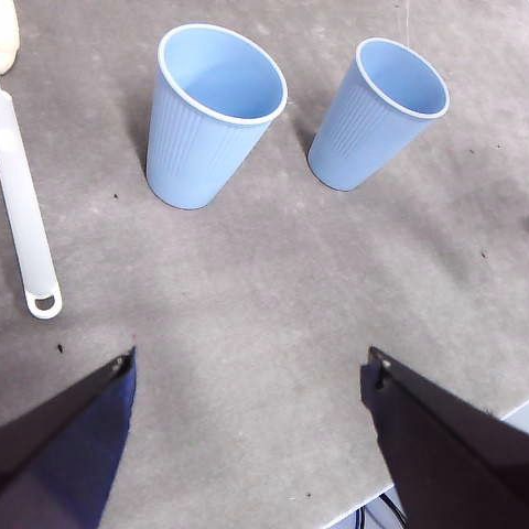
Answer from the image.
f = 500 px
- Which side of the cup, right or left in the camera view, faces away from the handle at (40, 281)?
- right
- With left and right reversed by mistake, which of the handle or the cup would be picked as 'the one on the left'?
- the cup
